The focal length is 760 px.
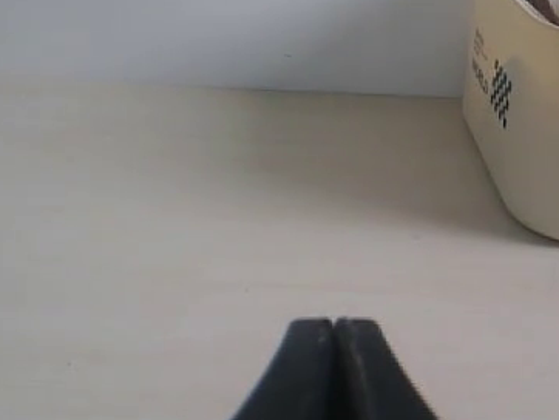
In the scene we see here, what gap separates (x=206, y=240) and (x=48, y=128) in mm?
207

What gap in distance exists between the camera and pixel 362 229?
49.9 centimetres

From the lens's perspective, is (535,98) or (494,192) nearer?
(535,98)

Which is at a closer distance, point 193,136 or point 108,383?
point 108,383

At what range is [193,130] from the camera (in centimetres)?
62.0

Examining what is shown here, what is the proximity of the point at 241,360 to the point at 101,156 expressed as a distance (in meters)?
0.246

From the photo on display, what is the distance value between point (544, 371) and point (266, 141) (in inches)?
11.66

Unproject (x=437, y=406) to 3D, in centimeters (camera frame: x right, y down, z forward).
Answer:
(7.7, 9.5, 37.0)

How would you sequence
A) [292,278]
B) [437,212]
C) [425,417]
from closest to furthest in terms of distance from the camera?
[425,417] → [292,278] → [437,212]

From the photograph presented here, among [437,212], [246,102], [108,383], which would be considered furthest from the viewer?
[246,102]

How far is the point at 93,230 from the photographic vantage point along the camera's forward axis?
498 millimetres

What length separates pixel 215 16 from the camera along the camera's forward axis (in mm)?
651

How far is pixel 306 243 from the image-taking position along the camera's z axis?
1.591 feet

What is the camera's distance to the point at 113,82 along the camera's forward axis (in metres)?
0.696

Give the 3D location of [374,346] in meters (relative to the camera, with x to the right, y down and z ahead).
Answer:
(0.013, 0.019, 0.105)

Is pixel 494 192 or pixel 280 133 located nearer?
pixel 494 192

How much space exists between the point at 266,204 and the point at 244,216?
2.1 cm

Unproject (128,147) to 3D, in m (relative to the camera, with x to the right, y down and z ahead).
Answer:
(-0.115, -0.048, 0.594)

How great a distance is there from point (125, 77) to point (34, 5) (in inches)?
3.72

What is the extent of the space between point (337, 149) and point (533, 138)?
0.558 ft

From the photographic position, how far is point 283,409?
8.9cm

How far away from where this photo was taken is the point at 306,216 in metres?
0.511

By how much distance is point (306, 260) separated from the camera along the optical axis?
47.1 cm
